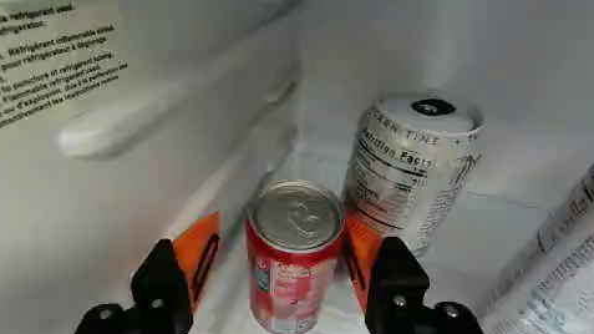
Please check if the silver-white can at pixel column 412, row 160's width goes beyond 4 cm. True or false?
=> True.
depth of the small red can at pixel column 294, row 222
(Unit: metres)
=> About 0.165 m.
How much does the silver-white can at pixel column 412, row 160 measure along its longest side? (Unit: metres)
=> Maybe 0.086 m.
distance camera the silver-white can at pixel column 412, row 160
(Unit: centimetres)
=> The depth is 14.7 cm.
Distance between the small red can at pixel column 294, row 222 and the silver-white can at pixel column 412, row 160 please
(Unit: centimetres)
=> roughly 6.9 cm
